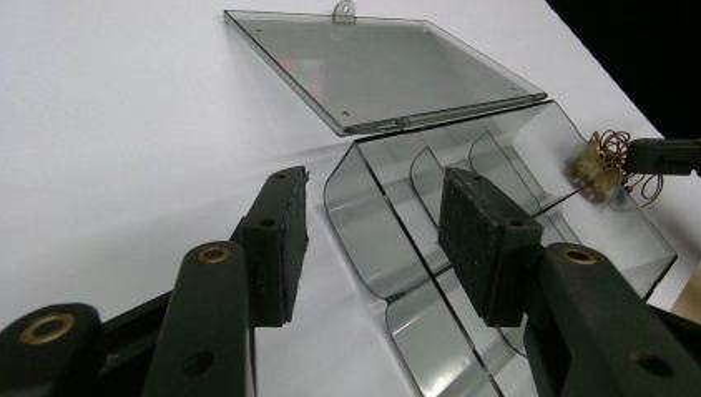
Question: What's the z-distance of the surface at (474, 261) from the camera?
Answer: 8.8 centimetres

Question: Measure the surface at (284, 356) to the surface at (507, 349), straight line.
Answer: 11.6 centimetres

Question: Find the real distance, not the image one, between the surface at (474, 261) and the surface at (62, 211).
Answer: 14.1 centimetres

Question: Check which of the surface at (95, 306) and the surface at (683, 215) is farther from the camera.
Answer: The surface at (683, 215)

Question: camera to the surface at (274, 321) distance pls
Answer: 8.5 centimetres

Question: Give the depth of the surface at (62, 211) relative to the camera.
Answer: 12.9 centimetres

